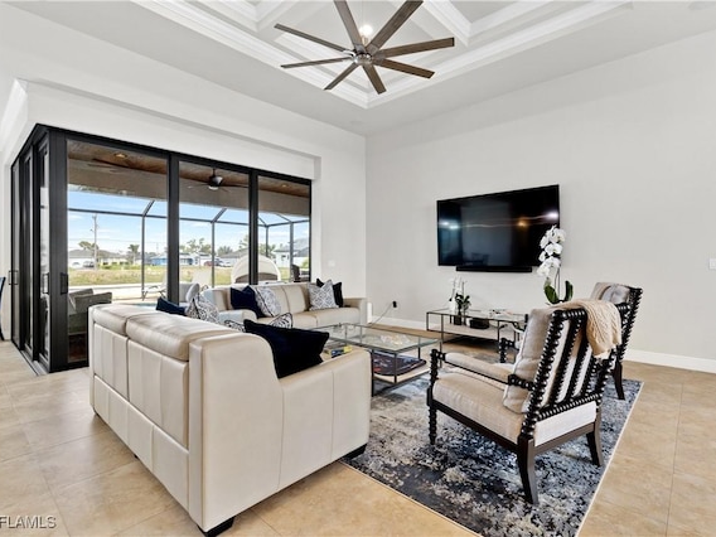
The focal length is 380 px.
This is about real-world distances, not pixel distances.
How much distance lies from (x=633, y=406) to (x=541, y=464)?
1.43 m

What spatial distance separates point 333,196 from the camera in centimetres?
671

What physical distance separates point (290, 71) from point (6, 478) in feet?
15.0

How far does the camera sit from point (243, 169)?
583cm

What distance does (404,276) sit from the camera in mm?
6576

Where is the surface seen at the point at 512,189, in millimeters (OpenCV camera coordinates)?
(2156, -1097, 5215)

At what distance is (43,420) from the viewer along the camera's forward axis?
2.88 m

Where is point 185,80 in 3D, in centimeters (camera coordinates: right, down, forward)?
(-212, -233, 479)

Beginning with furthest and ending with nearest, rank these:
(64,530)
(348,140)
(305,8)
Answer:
1. (348,140)
2. (305,8)
3. (64,530)

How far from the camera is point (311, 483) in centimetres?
201

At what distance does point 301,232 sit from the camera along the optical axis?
6.70 meters

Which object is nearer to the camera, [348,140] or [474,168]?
[474,168]

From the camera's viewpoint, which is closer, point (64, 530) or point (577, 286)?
point (64, 530)

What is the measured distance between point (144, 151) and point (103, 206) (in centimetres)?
81

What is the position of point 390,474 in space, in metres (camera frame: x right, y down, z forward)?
(0.18, 1.13, 2.07)

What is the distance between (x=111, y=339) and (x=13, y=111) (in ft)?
13.6

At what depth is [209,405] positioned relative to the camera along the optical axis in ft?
4.95

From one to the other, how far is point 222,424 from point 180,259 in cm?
407

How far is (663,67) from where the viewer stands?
13.2ft

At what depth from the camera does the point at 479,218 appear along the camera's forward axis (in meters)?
5.49

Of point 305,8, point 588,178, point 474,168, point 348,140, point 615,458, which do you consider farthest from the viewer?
point 348,140

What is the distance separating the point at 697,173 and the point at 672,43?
4.69 ft

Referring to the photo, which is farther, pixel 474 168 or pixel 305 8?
pixel 474 168
